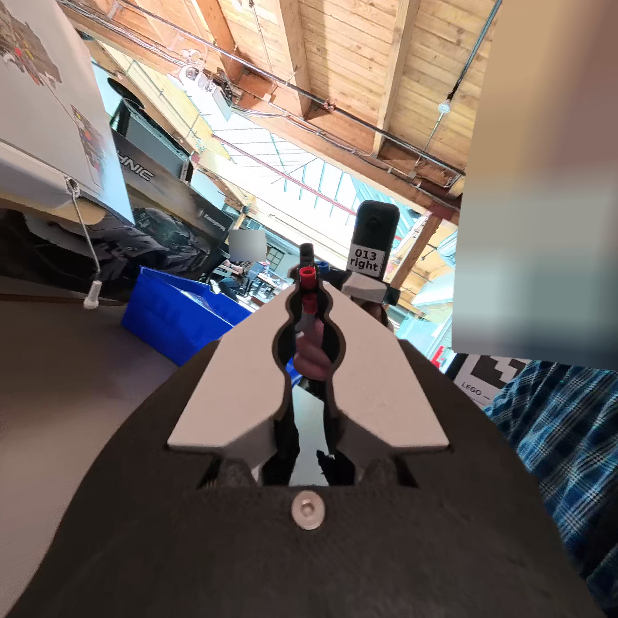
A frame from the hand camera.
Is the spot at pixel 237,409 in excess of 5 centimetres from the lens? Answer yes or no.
yes
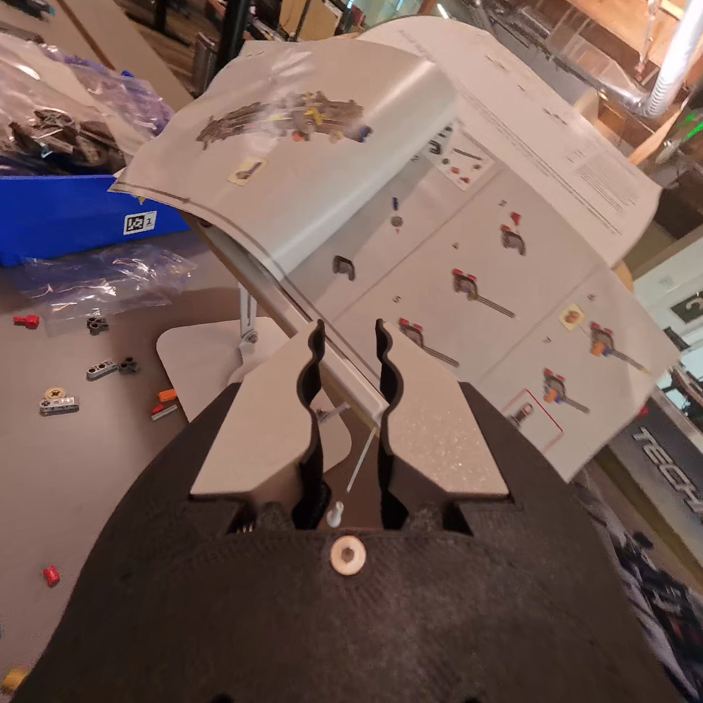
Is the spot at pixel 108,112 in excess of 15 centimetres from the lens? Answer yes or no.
yes
